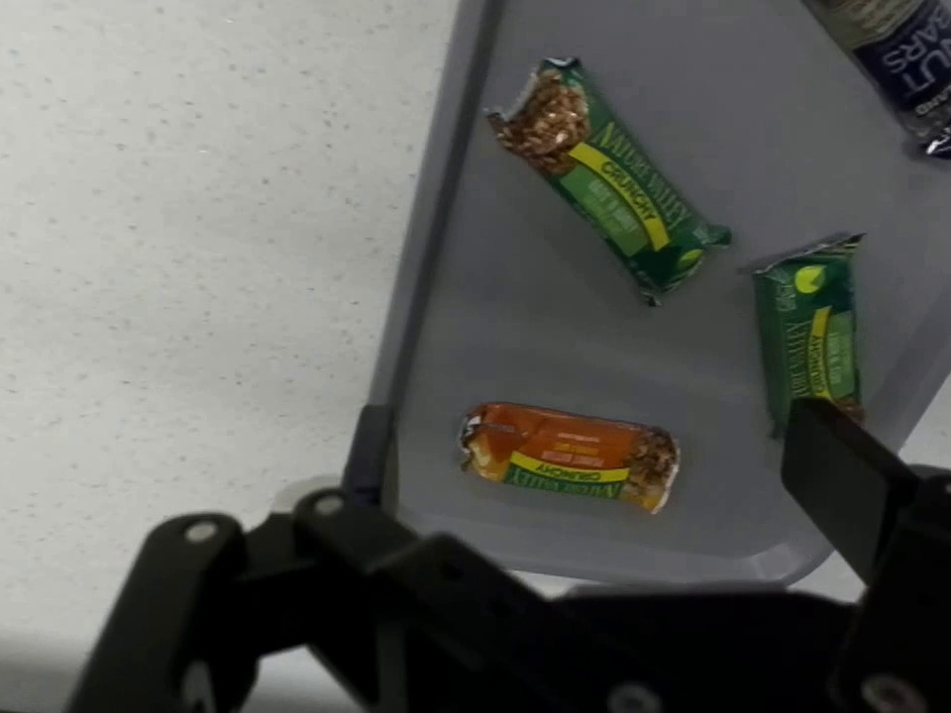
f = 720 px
- the crinkled orange wrapped granola bar width across: 43 millimeters
- the crinkled orange wrapped granola bar long side: 124 millimeters
